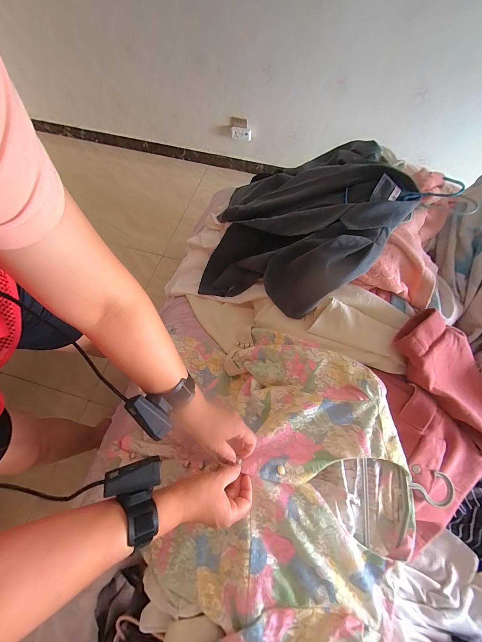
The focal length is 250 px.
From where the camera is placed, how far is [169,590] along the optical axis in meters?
0.390

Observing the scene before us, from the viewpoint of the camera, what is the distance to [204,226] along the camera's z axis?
0.841 meters

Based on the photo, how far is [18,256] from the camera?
0.670 ft

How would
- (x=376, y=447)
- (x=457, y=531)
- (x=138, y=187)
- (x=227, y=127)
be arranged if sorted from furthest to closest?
1. (x=138, y=187)
2. (x=227, y=127)
3. (x=457, y=531)
4. (x=376, y=447)

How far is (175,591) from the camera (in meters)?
0.385

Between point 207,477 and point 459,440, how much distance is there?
46.9cm

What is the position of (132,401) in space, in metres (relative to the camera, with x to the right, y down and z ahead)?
(-0.153, 0.114, 0.350)

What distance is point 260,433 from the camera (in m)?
0.474

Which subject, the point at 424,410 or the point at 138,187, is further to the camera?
the point at 138,187

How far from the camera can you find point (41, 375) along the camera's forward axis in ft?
3.630

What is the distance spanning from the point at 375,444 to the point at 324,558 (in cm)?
19.4

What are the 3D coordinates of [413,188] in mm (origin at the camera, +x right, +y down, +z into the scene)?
(359, -276, 518)

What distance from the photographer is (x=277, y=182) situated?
691 millimetres

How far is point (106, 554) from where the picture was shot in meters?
0.277

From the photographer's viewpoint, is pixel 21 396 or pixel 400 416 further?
pixel 21 396

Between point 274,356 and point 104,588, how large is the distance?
56.5 centimetres

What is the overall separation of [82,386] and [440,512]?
125.7 cm

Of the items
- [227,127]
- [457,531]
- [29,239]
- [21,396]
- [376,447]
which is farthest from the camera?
[227,127]

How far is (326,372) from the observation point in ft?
1.636

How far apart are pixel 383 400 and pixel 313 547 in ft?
0.878

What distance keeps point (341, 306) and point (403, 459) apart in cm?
29.6

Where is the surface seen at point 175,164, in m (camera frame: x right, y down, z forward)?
(-0.445, -1.068, 1.694)

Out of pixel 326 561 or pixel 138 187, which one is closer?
pixel 326 561
